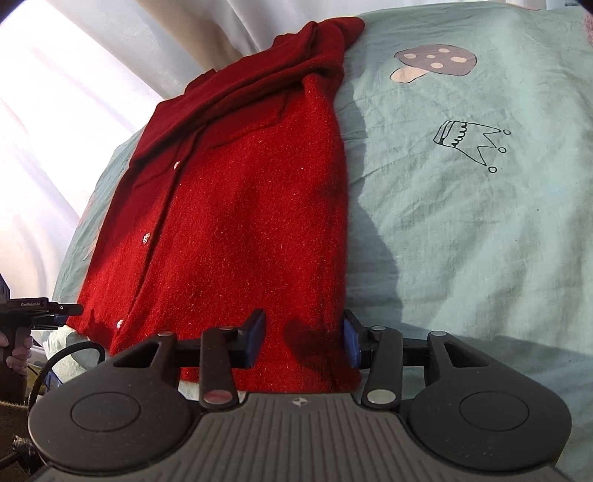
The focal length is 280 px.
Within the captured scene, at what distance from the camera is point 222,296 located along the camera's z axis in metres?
0.207

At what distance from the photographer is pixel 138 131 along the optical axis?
667 millimetres

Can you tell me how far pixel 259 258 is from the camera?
0.206 metres

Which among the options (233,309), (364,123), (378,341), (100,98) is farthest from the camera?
(100,98)

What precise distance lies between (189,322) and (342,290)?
0.438 feet

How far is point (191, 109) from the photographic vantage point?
358 mm

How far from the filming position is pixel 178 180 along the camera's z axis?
0.335 metres

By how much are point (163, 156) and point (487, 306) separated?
0.484m

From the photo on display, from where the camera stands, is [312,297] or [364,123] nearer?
[312,297]

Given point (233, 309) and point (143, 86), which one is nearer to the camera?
point (233, 309)

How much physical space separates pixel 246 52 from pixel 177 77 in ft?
0.678

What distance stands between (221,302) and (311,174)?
12.5 cm

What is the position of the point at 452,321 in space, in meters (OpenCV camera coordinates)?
(0.087, 0.042, 0.135)

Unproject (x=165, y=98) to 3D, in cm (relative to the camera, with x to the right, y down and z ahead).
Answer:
(-36.0, -40.0, 59.5)

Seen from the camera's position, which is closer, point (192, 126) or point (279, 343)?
point (279, 343)

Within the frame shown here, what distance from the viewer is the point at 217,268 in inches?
8.74

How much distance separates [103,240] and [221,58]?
0.448 m

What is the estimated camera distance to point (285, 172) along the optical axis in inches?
9.21

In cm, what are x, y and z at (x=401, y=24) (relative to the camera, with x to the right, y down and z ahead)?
(14.4, -31.4, 27.1)

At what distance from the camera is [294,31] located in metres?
0.412

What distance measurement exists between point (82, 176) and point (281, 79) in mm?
781

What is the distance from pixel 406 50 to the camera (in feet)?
0.786

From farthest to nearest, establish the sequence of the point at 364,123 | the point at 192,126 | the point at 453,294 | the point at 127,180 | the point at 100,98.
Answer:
the point at 100,98 > the point at 127,180 > the point at 192,126 > the point at 364,123 > the point at 453,294
